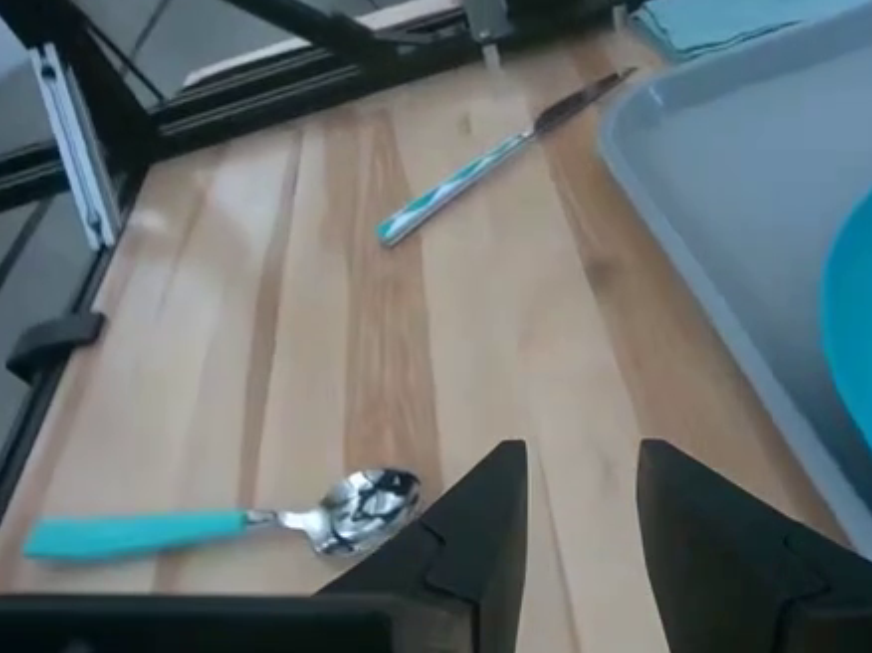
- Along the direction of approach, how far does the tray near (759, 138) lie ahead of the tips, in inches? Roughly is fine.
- Around 12 inches.
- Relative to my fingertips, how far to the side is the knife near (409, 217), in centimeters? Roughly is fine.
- Left 8 centimeters.
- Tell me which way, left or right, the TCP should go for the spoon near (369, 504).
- Left.
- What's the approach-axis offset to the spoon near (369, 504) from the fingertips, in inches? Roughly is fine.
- Around 5 inches.
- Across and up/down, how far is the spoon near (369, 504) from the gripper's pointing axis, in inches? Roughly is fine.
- Left 3 inches, down 4 inches.
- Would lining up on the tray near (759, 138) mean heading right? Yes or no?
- Yes.
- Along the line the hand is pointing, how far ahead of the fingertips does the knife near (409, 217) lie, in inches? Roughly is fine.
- Around 12 inches.
